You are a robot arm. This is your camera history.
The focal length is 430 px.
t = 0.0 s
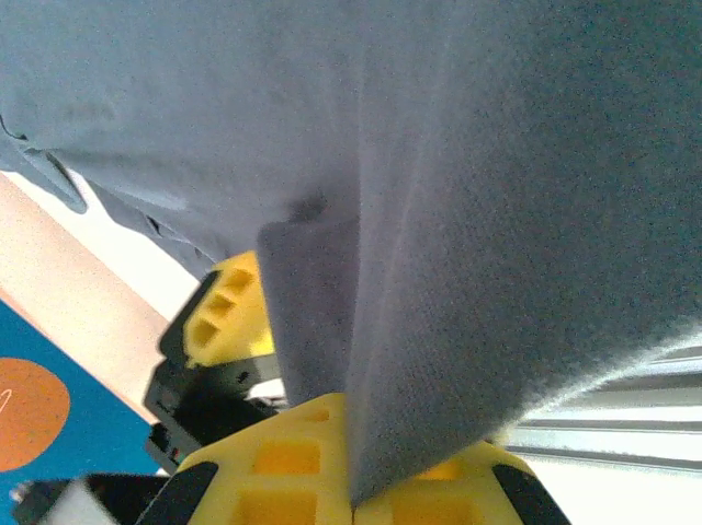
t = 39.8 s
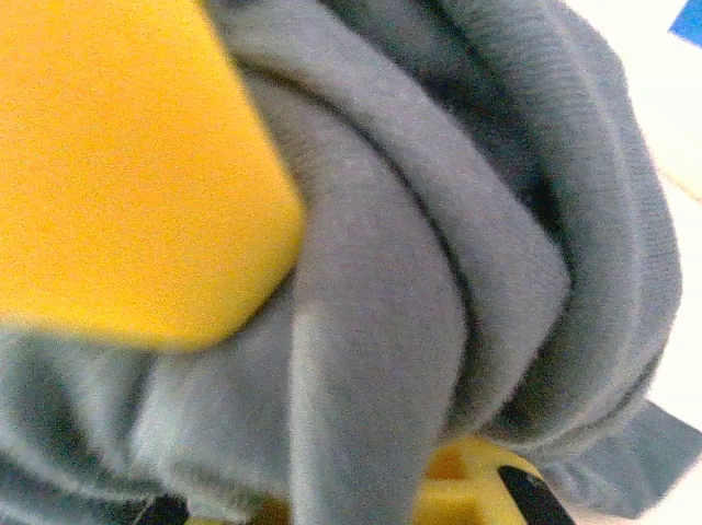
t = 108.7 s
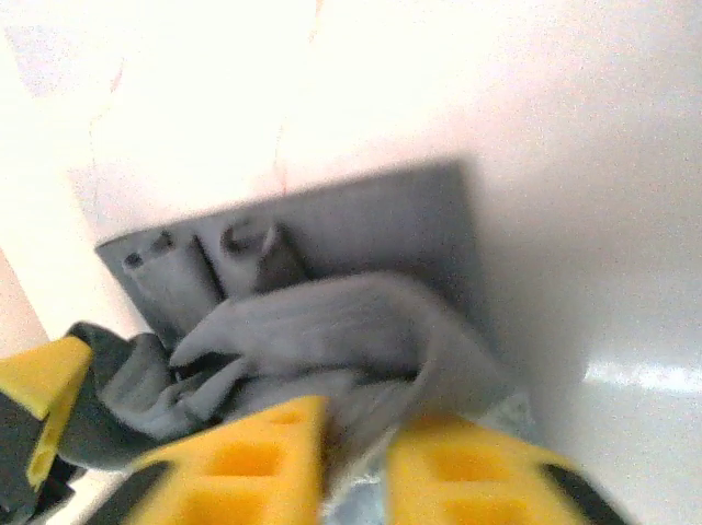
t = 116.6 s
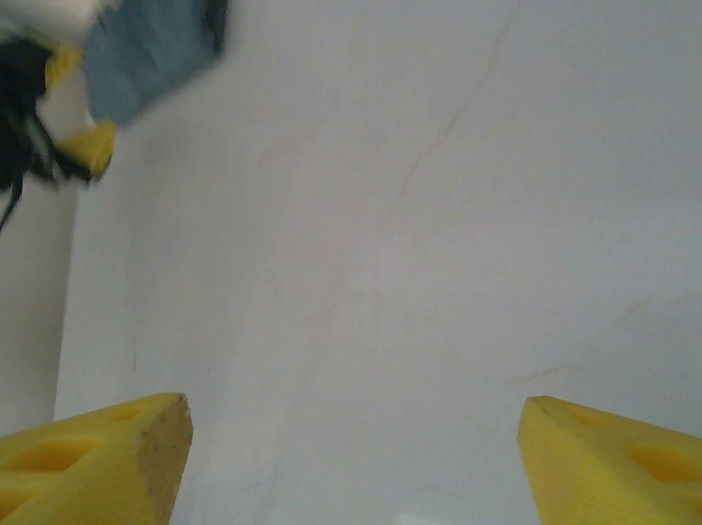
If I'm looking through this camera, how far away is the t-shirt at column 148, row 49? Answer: 50 cm
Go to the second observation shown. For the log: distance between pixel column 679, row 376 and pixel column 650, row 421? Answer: 7 cm
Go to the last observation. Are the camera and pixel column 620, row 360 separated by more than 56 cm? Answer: Nope
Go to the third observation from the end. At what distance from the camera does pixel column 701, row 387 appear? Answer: 35 cm
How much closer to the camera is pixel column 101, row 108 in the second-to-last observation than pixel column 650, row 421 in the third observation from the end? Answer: 9 cm
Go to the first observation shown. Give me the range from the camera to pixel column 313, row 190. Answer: 22 cm
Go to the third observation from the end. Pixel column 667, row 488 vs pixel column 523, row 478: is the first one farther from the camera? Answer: Yep
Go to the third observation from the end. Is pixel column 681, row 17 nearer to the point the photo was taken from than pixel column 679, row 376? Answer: Nope
